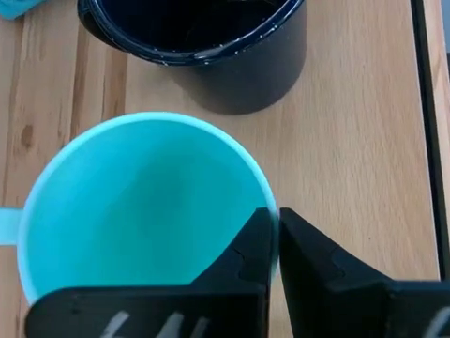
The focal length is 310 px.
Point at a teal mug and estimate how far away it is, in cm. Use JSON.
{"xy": [149, 192], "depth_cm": 13.8}
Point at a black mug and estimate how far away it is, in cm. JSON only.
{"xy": [228, 43], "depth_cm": 11.1}
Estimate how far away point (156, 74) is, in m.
0.216
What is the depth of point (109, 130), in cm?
10.0
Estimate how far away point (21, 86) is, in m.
0.414
